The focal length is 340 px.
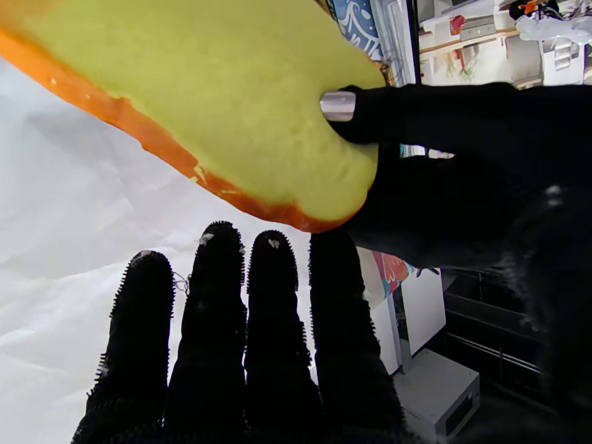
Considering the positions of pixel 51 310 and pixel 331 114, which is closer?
pixel 331 114

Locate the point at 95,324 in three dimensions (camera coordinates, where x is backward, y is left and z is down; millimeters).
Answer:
(-628, 390, 199)

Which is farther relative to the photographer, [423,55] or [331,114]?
[423,55]

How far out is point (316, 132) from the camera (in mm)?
136

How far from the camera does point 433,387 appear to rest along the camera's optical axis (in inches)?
91.66

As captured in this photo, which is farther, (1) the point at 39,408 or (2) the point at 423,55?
(2) the point at 423,55

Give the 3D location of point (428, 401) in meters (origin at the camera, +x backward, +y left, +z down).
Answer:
(-2.229, -0.855, 1.168)

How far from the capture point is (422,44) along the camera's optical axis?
7.627 feet

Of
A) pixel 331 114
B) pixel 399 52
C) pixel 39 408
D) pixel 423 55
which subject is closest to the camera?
pixel 331 114

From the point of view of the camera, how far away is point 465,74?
8.942ft

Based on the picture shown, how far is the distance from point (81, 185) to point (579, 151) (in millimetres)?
748

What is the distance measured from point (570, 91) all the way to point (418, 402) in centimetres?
252.0

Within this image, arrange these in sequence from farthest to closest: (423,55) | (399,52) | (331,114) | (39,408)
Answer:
1. (423,55)
2. (399,52)
3. (39,408)
4. (331,114)

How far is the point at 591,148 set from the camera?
0.411 feet

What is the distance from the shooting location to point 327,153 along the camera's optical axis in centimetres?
13.8

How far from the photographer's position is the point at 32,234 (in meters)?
0.605

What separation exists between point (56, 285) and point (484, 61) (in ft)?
10.864

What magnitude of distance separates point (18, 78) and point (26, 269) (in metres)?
0.363

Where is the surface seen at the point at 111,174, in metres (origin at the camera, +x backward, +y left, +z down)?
(-0.675, 0.384, -0.100)

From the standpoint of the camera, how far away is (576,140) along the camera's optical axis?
0.125 meters

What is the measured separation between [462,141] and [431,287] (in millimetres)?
2731

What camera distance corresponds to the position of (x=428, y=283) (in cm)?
259.9

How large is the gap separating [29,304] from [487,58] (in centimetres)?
340.7
